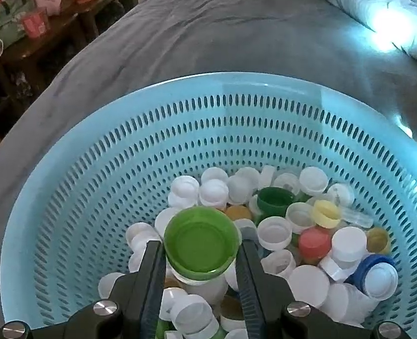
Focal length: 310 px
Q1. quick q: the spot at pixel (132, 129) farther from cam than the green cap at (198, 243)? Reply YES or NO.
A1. YES

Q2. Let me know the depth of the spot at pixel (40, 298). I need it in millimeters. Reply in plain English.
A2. The distance from the camera to the spot at pixel (40, 298) is 168 millimeters.

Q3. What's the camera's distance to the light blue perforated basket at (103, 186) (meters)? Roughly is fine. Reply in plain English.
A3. From where the picture was taken, the light blue perforated basket at (103, 186) is about 0.28 meters away.

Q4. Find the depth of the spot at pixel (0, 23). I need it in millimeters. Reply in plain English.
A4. The estimated depth of the spot at pixel (0, 23) from the camera is 968 millimeters.

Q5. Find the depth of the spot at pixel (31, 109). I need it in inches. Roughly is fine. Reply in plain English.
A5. Relative to the camera, the spot at pixel (31, 109) sits at a depth of 19 inches.

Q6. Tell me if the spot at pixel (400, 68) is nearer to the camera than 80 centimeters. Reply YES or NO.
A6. YES

